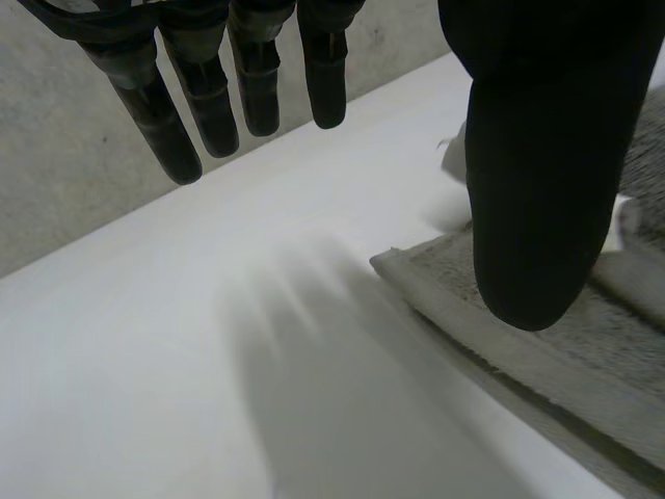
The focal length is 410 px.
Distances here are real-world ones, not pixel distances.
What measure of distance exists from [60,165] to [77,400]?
362 millimetres

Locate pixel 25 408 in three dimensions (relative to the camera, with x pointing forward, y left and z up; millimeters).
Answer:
(309, 235, -118)

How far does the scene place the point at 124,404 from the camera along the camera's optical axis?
28.6 centimetres

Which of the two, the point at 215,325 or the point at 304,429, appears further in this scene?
the point at 215,325

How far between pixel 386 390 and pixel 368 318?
0.06 metres

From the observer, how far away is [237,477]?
0.23m

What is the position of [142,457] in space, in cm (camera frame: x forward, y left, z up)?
(24.9, 11.8, -12.6)

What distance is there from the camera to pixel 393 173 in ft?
1.41

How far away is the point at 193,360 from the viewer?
0.999 ft

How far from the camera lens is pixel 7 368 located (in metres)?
0.36

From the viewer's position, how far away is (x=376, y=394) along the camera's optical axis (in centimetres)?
23.9

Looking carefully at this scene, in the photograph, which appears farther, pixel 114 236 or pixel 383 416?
pixel 114 236

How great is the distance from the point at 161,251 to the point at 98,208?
18.4 cm

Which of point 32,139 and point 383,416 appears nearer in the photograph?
point 383,416

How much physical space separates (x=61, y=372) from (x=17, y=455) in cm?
7.2

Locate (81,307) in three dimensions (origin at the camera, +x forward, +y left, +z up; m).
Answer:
(0.412, 0.256, -0.055)

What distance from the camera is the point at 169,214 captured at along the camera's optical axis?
20.90 inches

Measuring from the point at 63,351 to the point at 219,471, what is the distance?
8.49 inches

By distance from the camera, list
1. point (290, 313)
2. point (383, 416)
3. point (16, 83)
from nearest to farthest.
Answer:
1. point (383, 416)
2. point (290, 313)
3. point (16, 83)

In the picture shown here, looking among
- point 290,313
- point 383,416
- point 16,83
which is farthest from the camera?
point 16,83

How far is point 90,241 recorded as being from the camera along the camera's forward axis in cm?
54.5

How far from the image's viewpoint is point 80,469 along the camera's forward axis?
0.25 metres

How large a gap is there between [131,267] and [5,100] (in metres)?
0.26
